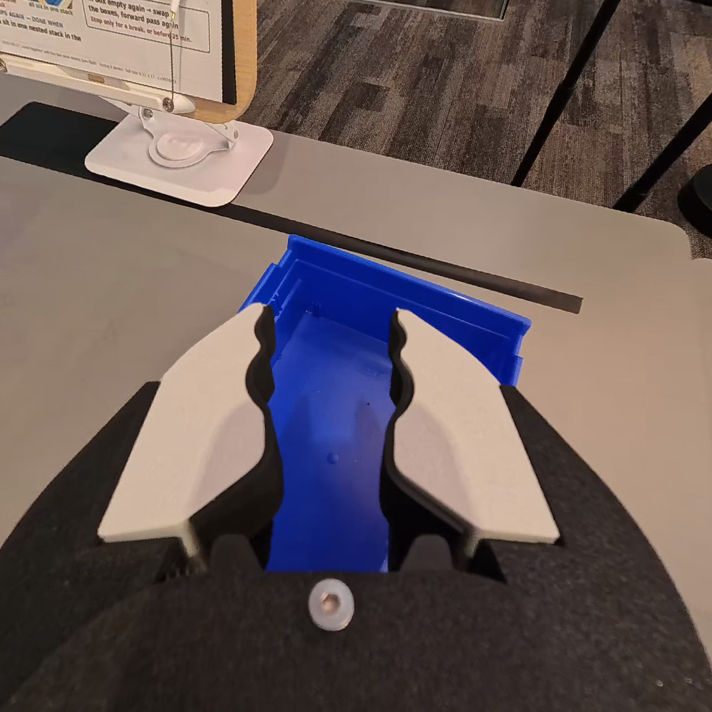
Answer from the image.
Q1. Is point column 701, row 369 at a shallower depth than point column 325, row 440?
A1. No

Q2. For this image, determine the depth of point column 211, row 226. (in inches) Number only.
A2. 17.9

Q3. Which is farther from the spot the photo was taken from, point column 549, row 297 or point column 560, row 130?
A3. point column 560, row 130

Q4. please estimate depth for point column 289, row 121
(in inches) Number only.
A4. 65.2

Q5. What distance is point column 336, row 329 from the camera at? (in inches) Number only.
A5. 15.8

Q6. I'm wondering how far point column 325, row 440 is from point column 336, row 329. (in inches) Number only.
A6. 4.6

